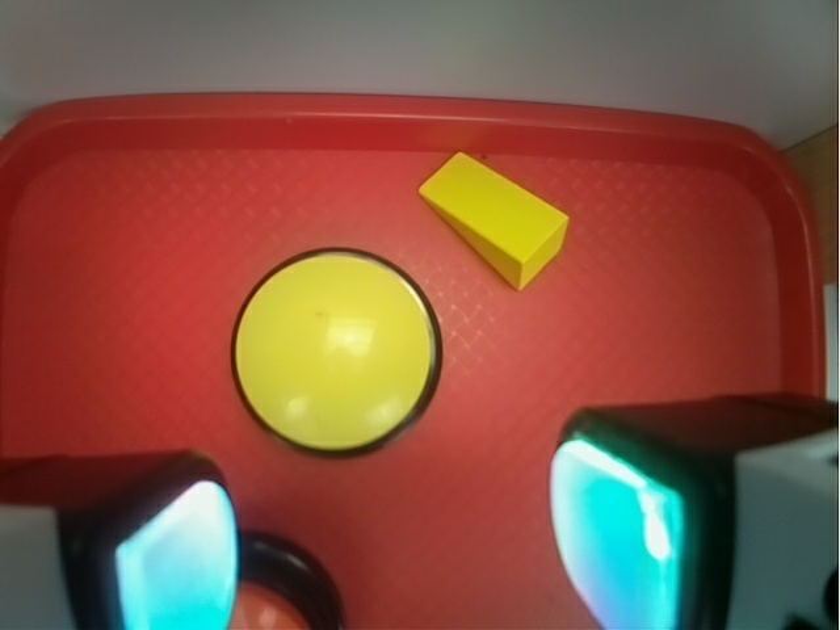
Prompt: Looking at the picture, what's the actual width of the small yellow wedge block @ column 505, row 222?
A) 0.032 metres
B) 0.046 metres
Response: A

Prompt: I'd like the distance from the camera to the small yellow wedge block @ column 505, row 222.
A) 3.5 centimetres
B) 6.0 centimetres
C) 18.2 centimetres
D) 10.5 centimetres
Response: C

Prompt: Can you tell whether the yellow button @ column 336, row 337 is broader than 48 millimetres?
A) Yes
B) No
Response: A

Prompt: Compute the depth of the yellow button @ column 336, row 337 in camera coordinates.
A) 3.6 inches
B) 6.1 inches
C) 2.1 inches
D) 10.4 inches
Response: B

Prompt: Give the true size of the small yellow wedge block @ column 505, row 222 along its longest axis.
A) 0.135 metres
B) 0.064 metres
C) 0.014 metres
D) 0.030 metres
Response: B

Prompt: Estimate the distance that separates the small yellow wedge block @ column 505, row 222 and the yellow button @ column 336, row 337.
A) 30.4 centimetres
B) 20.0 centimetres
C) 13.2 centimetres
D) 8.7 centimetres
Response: D

